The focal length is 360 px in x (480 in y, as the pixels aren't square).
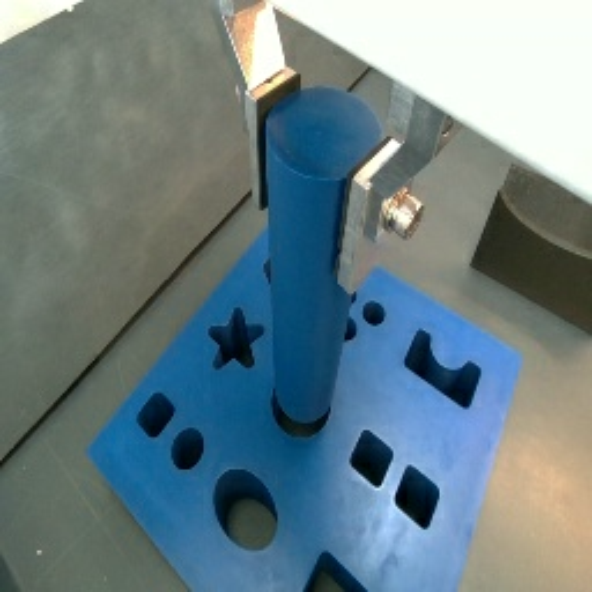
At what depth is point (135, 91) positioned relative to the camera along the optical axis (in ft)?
1.22

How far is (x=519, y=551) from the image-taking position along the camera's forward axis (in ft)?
0.82

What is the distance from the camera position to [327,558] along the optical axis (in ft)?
0.73

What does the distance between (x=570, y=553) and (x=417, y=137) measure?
27.1 cm

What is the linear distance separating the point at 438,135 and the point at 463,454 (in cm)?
19.2

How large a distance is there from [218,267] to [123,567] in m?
0.23

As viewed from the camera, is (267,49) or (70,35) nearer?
(267,49)

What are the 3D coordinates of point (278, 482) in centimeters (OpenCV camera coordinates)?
(-0.7, 8.9, 23.3)

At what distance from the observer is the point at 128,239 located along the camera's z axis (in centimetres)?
36.8

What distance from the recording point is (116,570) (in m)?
0.26

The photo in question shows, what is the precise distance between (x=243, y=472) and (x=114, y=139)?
27.8 centimetres

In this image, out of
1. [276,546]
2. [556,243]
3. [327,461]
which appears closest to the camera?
[276,546]

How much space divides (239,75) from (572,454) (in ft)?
1.05

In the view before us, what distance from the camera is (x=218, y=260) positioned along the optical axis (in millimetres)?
407

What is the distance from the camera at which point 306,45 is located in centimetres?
50.3

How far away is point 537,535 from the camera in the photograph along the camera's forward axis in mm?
255

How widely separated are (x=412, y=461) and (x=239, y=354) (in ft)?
0.53

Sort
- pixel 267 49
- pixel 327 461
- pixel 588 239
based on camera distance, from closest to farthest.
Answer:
pixel 267 49
pixel 327 461
pixel 588 239

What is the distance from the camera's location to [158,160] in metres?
0.39

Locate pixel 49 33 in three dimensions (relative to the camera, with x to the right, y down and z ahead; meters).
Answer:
(-0.217, -0.181, 0.326)

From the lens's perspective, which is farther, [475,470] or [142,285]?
[142,285]

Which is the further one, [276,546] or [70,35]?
[70,35]

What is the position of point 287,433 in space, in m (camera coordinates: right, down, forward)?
(-0.001, 0.070, 0.250)
